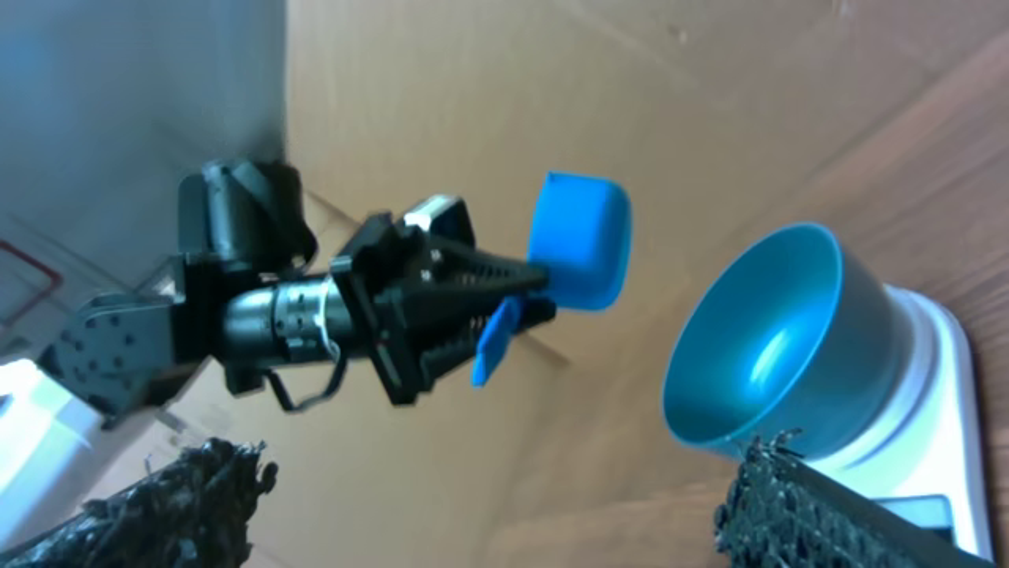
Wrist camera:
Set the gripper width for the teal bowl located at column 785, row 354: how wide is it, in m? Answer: About 0.150 metres.
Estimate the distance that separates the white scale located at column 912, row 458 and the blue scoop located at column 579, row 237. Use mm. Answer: About 210 millimetres.
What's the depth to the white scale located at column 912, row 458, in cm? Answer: About 26.5 centimetres.
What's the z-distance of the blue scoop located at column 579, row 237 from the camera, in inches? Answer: About 11.9 inches.
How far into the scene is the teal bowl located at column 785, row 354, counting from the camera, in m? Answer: About 0.379 metres.
